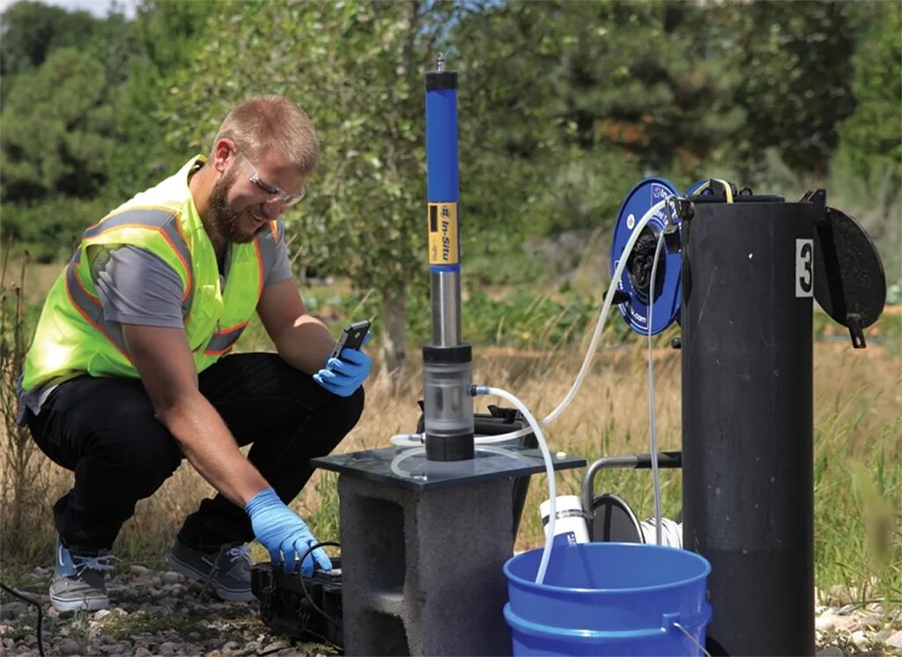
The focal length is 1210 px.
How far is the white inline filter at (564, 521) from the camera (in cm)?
291.2
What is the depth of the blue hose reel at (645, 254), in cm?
287.1
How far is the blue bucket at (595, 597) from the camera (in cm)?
222.1
